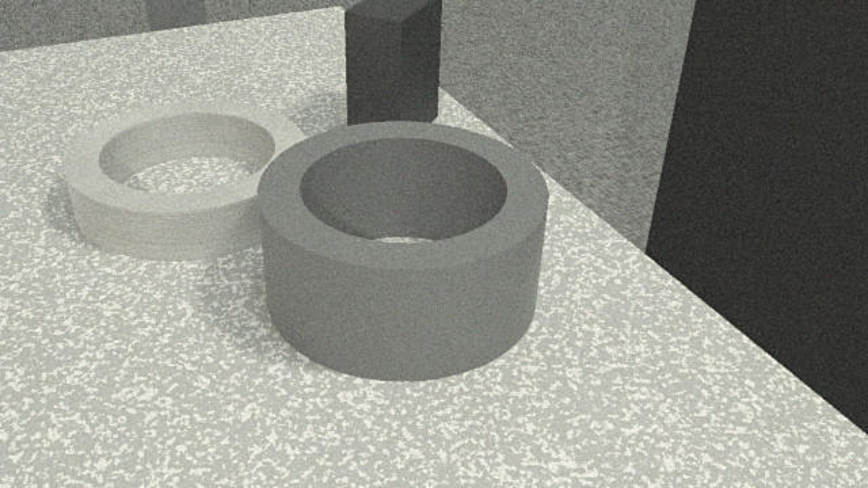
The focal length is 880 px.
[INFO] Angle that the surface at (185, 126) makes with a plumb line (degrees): 0°
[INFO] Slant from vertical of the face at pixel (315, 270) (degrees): 0°
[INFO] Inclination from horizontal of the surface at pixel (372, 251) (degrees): 0°
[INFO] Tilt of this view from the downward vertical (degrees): 56°
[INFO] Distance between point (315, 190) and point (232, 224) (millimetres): 42 millimetres
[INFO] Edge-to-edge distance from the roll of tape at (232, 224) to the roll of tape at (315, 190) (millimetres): 13 millimetres
